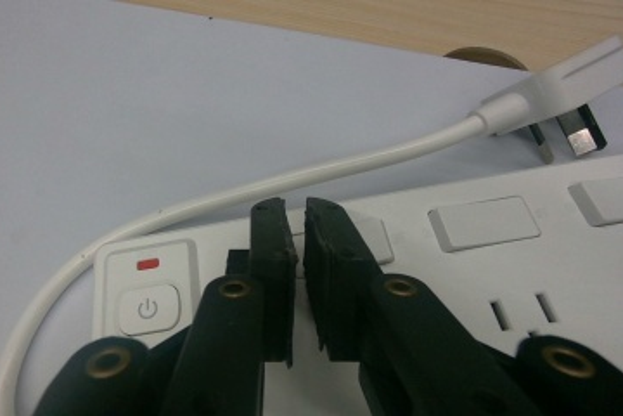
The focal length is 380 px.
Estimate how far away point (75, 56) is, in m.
0.20
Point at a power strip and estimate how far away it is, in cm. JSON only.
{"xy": [513, 240], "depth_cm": 10.9}
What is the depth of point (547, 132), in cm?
15.0
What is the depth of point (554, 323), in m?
0.10
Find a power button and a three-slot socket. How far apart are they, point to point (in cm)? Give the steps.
Power button: pixel (147, 304), depth ≈ 10.9 cm
Three-slot socket: pixel (540, 297), depth ≈ 10.3 cm
Gap in the image plane ≈ 11.0 cm
Depth gap = 10.9 − 10.3 = 0.6 cm
Distance = √(gap in the image plane² + depth gap²) = √(11.0² + 0.6²) = 11.0 cm
